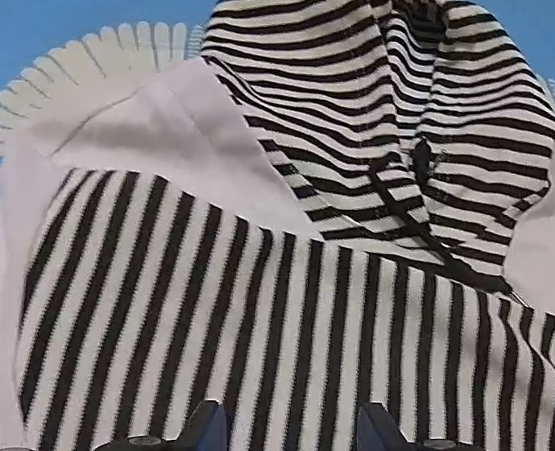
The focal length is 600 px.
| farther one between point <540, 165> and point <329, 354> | Point <540, 165>. |
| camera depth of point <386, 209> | 34.4 cm. |
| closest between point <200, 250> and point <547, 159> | Point <200, 250>. |
